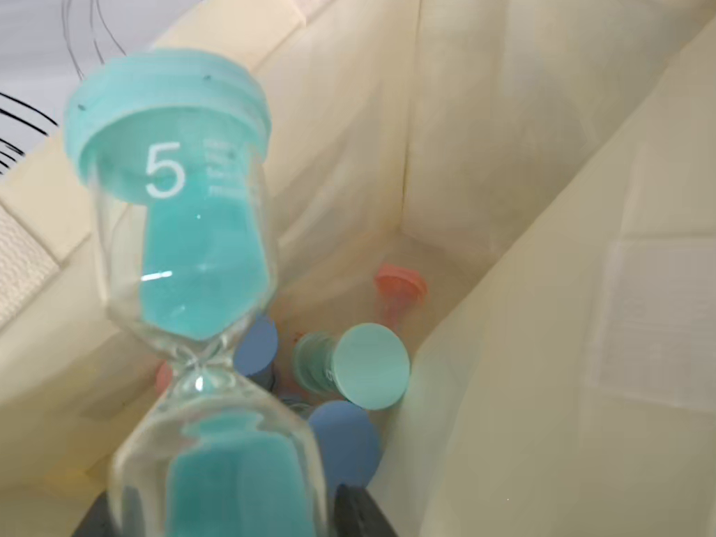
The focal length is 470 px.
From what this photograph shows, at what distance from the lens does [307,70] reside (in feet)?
0.651

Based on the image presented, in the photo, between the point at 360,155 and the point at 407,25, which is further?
the point at 360,155

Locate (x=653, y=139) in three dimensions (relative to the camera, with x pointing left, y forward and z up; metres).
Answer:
(-0.078, 0.156, 0.034)

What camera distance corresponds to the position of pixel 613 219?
0.512 ft

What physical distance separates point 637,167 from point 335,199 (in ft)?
0.587

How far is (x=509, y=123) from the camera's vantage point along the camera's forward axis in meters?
0.263

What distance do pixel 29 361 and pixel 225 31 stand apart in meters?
0.129

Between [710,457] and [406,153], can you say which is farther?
[406,153]

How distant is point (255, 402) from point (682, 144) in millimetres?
130

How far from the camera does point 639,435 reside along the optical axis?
0.421ft

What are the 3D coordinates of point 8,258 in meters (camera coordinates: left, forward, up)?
(0.104, 0.119, 0.002)

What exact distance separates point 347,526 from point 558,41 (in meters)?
0.187

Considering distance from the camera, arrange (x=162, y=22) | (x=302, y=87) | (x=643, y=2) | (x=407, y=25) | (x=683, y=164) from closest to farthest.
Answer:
(x=683, y=164) → (x=643, y=2) → (x=302, y=87) → (x=407, y=25) → (x=162, y=22)

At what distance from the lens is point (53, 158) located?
12.4cm

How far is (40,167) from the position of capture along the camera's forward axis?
0.401 ft

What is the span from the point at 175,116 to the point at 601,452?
123mm

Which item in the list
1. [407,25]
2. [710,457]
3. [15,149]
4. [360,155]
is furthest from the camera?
[15,149]

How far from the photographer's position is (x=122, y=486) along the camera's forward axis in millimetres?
73

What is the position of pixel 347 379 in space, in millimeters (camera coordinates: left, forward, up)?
(9, 270, -57)

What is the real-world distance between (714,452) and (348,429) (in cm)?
16.1

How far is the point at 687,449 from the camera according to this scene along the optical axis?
121 mm

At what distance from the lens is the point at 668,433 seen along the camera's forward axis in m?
0.124
